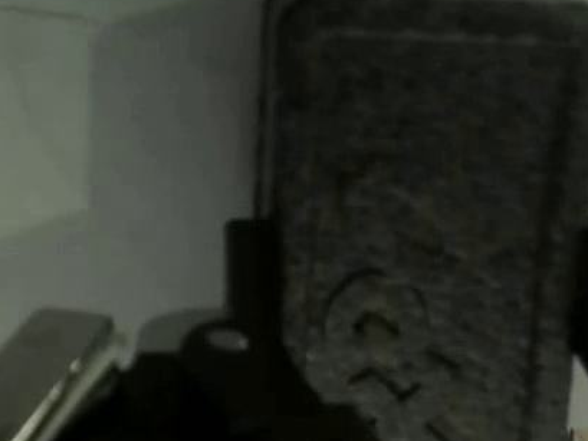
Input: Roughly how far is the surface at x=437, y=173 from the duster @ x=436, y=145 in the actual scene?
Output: approximately 0.004 m
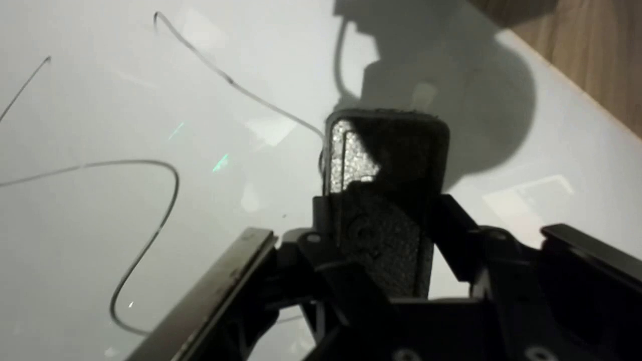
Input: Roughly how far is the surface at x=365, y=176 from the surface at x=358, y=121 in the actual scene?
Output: approximately 0.023 m
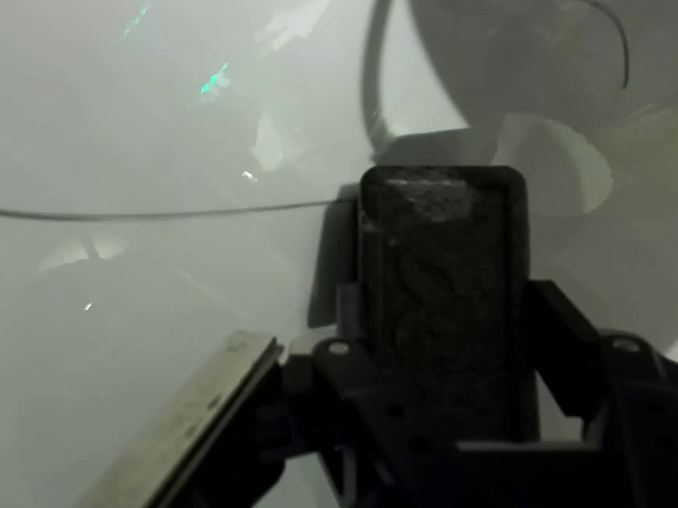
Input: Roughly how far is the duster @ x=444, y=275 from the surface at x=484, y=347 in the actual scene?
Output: approximately 0.022 m
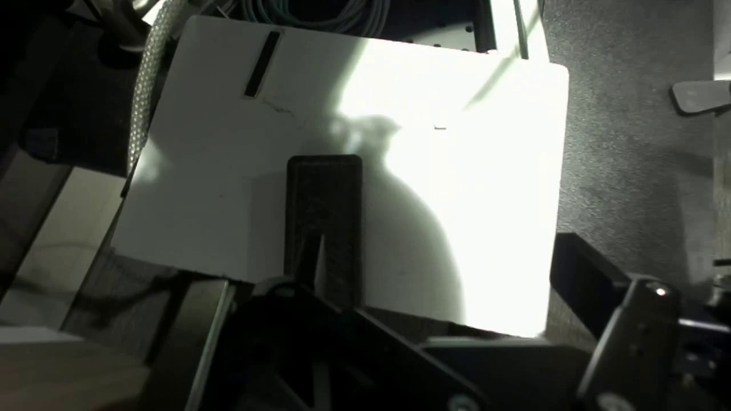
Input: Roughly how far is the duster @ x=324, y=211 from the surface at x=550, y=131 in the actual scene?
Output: approximately 0.173 m
